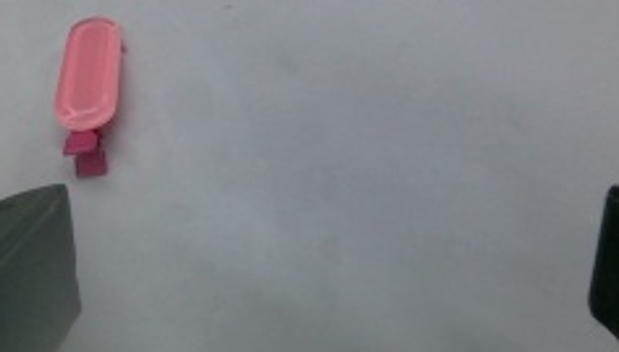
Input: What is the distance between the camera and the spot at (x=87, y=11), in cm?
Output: 17.3 cm.
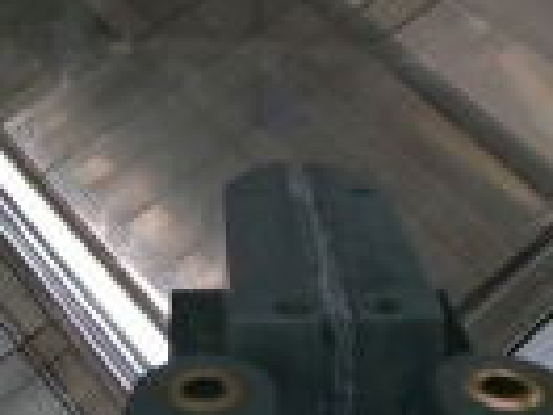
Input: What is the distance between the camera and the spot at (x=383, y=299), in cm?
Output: 8.1 cm.
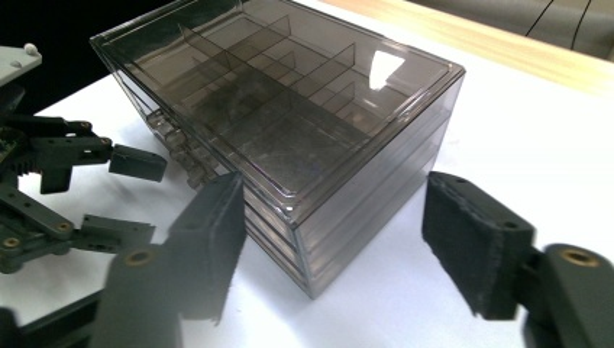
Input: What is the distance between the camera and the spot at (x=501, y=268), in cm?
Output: 6.9 cm.
